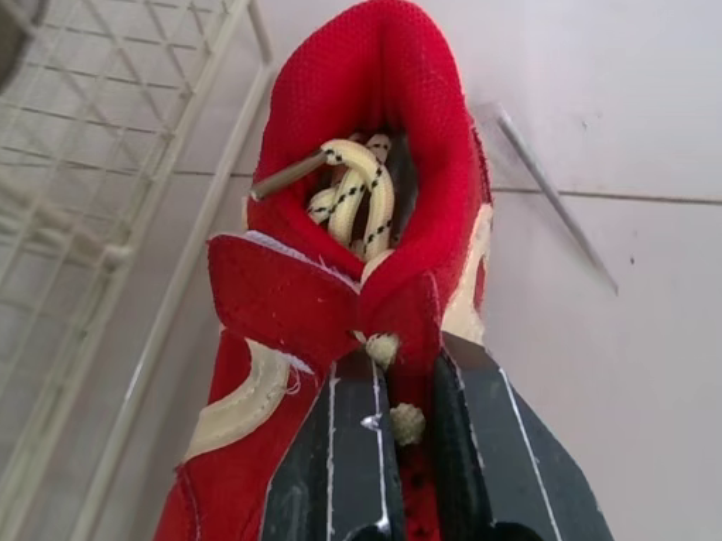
Relative to the camera, the point at <219, 440> sits at a depth of 11.1 centimeters.
Seen from the camera, the point at <544, 219> lies at a depth of 15.4 centimeters.
Along the camera's viewing axis, the point at <332, 504> is 5.9 centimeters out.
The estimated depth of the point at <78, 390> from the camera is 14.7 centimeters.
The point at <116, 428> appears at a camera distance of 14.3 centimeters.
